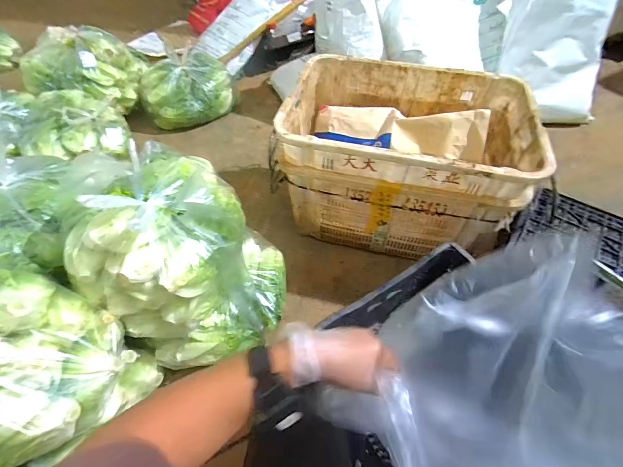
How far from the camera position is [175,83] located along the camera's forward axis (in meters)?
1.429

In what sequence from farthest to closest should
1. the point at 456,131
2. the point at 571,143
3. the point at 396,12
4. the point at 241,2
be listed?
the point at 241,2, the point at 571,143, the point at 396,12, the point at 456,131

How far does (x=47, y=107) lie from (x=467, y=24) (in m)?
1.761

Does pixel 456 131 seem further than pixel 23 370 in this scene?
Yes

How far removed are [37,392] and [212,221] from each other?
1.434 ft

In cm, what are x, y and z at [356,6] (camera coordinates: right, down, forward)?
(17.6, -89.4, 124.3)

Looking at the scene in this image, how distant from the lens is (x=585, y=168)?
1404mm

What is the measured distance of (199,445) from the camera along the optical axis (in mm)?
322

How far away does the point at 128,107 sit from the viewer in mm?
1529

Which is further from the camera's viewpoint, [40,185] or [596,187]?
[596,187]

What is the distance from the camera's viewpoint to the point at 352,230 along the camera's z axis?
1.035m

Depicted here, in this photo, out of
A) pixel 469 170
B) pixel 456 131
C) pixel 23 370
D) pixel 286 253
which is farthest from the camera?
pixel 286 253

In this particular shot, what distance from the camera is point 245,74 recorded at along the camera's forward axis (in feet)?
6.221

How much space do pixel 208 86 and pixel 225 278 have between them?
3.585ft

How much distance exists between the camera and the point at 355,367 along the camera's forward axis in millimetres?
346

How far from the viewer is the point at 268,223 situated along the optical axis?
120.1 cm

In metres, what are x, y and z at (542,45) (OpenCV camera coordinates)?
(1.005, -0.817, 1.372)

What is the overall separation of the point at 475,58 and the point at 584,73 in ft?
1.462

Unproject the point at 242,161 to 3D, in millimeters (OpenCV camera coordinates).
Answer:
(-307, -320, 1403)

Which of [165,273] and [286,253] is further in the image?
[286,253]

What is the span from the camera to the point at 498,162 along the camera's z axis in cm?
96.4

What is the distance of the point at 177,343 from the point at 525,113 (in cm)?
111.4

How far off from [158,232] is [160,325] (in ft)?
0.752
